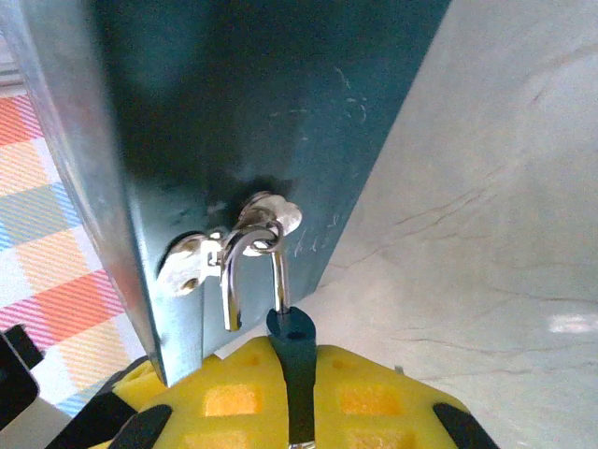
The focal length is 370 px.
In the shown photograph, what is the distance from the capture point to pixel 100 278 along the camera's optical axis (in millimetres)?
651

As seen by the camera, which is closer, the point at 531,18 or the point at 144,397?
the point at 531,18

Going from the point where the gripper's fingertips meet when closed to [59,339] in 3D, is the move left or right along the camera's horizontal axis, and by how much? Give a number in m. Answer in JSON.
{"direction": "left", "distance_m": 0.391}

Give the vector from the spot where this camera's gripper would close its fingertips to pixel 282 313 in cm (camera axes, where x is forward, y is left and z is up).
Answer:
(0.0, 0.5, 1.3)

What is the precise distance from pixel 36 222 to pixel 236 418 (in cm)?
71.7

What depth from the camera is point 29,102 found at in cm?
66.8

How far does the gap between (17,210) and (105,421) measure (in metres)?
0.600

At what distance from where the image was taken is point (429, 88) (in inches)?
3.58

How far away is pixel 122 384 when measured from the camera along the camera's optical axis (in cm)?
17.4

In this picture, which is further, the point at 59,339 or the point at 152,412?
the point at 59,339

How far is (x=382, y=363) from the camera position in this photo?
0.495 ft

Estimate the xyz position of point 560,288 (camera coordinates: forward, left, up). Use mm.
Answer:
(83, -60, -14)

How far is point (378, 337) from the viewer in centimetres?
14.6

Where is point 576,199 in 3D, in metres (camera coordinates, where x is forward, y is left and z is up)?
(0.074, -0.057, 0.005)

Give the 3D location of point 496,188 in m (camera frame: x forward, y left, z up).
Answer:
(0.086, -0.048, 0.009)

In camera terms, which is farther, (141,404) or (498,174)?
(141,404)

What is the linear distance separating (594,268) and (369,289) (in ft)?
0.244

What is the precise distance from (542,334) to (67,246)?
71.7 centimetres

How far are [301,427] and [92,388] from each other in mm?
667

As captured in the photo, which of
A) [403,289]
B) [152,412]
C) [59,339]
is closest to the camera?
[152,412]

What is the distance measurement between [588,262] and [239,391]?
76 mm

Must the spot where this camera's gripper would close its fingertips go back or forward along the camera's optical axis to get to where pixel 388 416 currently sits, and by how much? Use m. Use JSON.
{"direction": "back", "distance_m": 0.034}

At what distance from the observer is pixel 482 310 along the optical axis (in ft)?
0.334

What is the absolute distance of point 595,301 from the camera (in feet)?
0.256

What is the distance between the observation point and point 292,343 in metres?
0.082

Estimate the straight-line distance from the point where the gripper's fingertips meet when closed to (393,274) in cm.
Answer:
5.0

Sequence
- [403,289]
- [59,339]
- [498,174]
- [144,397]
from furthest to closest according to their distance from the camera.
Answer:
[59,339], [144,397], [403,289], [498,174]
